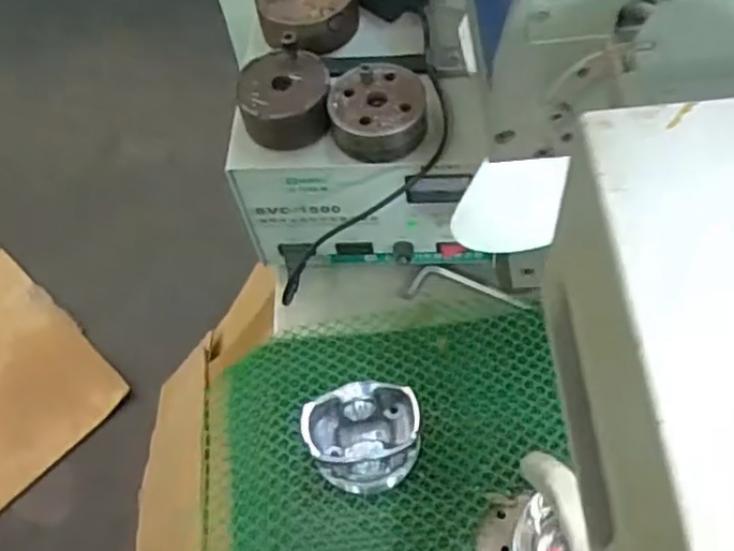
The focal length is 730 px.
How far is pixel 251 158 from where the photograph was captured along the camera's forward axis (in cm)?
55.3

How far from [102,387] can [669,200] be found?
1424mm

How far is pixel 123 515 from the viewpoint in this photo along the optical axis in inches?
54.59

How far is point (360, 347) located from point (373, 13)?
0.279 m

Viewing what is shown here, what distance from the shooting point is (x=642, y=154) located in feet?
0.600

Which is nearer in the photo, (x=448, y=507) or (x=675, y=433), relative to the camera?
(x=675, y=433)

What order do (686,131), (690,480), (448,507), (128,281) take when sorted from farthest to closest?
(128,281) > (448,507) > (686,131) > (690,480)

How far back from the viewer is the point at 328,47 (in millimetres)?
583

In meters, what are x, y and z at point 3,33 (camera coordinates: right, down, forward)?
(-0.986, -0.656, 1.983)

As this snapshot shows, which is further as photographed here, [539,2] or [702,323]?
[539,2]

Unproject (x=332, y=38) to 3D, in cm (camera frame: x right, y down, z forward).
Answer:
(-2.7, -18.9, 58.3)

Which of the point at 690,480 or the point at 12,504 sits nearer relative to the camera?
the point at 690,480

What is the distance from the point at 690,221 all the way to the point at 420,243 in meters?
0.458

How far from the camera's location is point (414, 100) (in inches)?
20.73

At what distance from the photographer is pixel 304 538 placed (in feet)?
1.732

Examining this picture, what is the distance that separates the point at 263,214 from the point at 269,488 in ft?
0.712

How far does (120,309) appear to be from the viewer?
1496 millimetres

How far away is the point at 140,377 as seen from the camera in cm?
146.2

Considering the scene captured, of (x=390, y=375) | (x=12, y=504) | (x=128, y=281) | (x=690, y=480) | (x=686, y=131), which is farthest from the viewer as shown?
(x=128, y=281)

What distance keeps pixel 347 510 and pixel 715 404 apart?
41.7cm

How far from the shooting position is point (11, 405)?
1.446m

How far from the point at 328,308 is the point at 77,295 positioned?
105.5 cm

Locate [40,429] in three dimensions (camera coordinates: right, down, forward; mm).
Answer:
(-628, 295, 1404)
